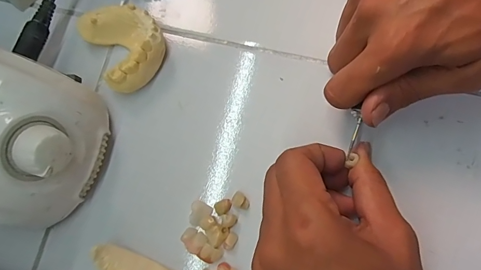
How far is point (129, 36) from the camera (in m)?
0.247
